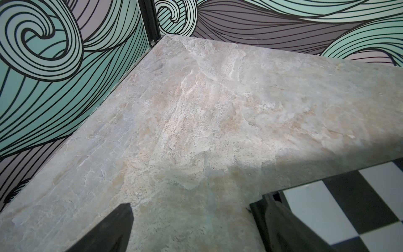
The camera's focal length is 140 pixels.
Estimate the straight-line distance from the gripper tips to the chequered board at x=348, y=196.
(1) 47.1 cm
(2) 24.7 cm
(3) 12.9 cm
(3)
